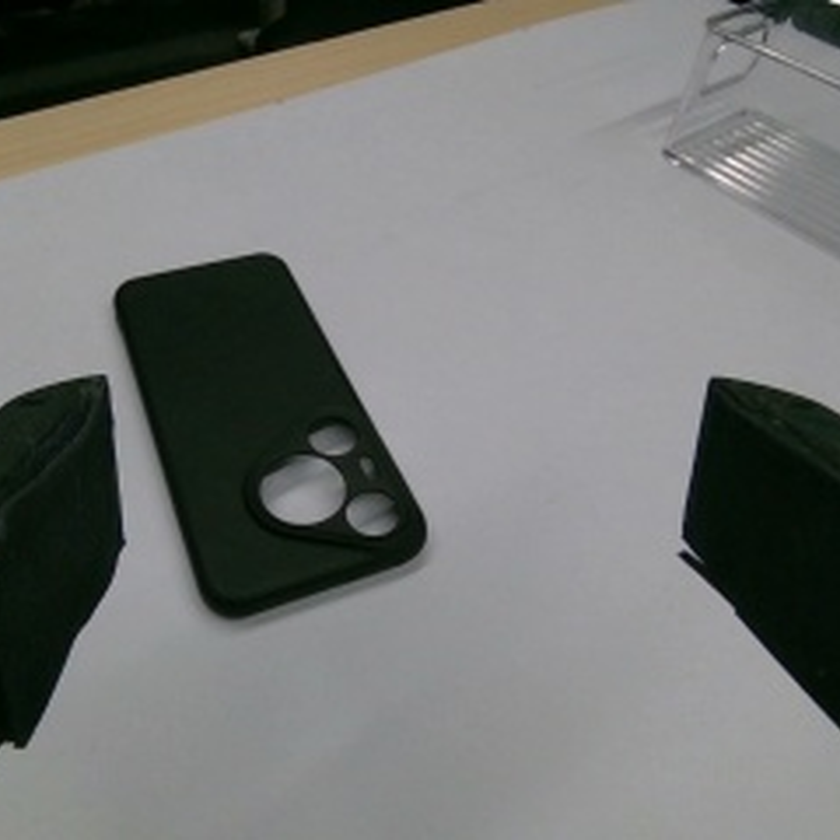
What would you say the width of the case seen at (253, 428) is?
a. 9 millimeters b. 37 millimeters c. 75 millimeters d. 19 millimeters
c
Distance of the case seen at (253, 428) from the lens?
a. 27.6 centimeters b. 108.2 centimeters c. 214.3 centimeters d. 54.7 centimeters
a
